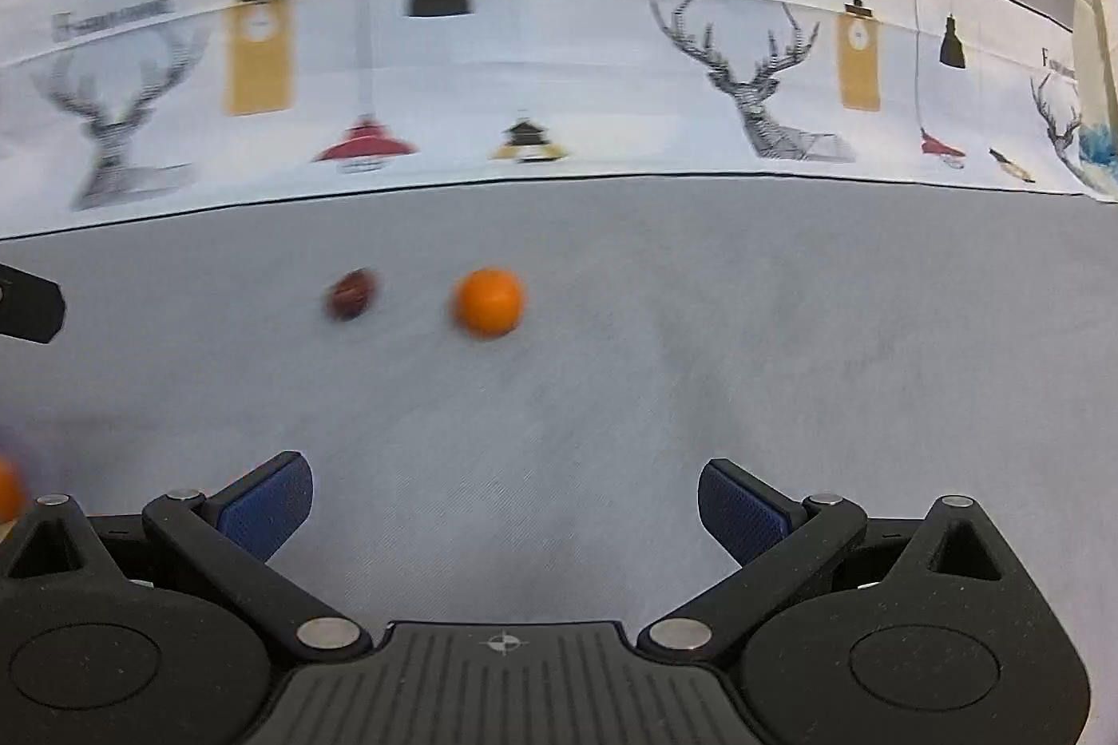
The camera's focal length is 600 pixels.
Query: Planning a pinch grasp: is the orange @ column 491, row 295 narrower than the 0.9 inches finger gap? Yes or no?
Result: no
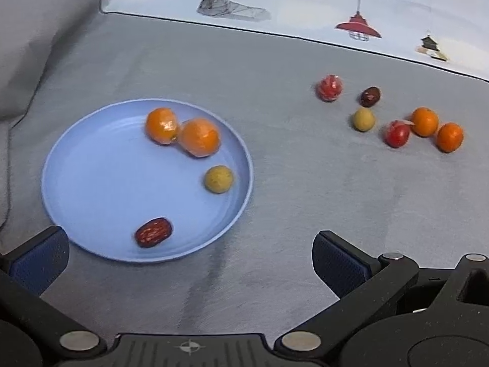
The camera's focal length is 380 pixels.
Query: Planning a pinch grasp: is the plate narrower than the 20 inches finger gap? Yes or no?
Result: yes
